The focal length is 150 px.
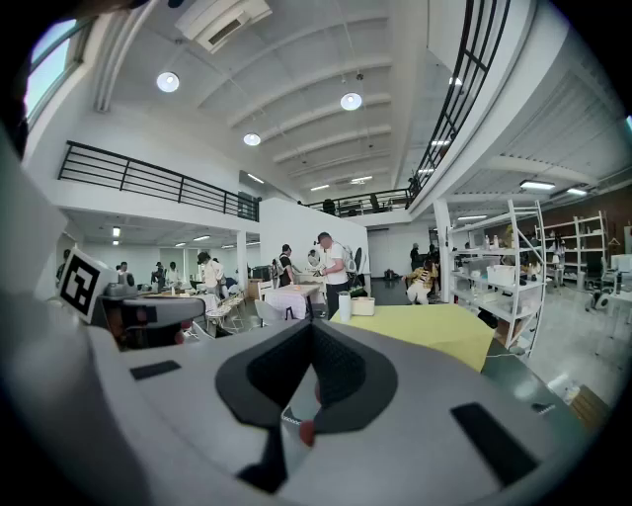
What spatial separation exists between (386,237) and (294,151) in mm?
5926

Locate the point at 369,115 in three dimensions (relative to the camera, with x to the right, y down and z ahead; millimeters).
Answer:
(2134, -5050, 4452)

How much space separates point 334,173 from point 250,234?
19.643ft

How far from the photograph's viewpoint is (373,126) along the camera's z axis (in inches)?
196.11

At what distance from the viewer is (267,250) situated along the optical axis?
5.594 m

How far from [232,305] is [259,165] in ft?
19.973

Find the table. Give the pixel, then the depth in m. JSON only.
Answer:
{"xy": [425, 330], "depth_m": 0.791}

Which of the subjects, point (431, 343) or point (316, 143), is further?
point (316, 143)

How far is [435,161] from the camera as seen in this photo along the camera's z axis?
2.874 meters

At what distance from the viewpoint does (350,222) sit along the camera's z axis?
4464 millimetres

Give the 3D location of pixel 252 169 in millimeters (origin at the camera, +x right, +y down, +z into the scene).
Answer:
(-2667, -3323, 5773)

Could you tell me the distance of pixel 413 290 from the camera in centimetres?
249.3

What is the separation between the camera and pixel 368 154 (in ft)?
21.721

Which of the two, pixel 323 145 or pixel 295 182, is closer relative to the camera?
pixel 323 145

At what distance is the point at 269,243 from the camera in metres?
5.565

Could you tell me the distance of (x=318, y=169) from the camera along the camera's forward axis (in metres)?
7.827

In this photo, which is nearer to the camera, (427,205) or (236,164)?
(427,205)

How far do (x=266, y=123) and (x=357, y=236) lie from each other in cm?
547.3
